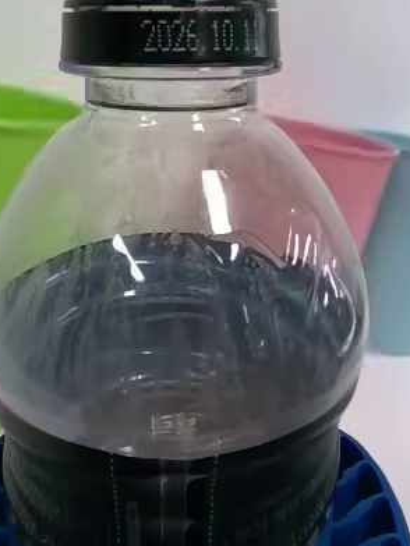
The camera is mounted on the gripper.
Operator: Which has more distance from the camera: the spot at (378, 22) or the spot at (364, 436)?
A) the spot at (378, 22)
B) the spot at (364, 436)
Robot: A
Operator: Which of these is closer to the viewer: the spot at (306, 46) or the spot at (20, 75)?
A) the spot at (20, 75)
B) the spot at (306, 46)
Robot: A
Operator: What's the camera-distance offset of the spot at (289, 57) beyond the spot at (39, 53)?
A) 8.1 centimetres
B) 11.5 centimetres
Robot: B
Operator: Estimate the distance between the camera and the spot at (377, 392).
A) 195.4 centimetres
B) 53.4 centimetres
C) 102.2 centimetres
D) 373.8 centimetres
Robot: B
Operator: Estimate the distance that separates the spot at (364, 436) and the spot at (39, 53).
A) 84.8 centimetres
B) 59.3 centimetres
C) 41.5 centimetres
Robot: C
